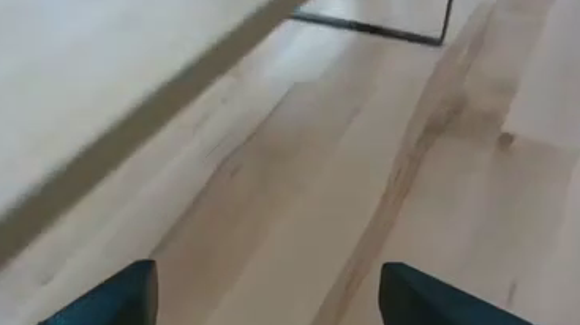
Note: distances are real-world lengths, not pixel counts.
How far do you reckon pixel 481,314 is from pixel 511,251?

Measured in 3D, the distance from pixel 481,314 to pixel 511,251 is 8.3 in.

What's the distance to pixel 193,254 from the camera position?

Pixel 193,254 appears at a camera distance of 10.7 in.

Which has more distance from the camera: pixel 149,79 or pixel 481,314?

In terms of distance to the camera, between pixel 481,314 and pixel 149,79 the larger belongs to pixel 149,79.

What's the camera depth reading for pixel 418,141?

The distance between the lens and pixel 418,141 is 13.5 in.

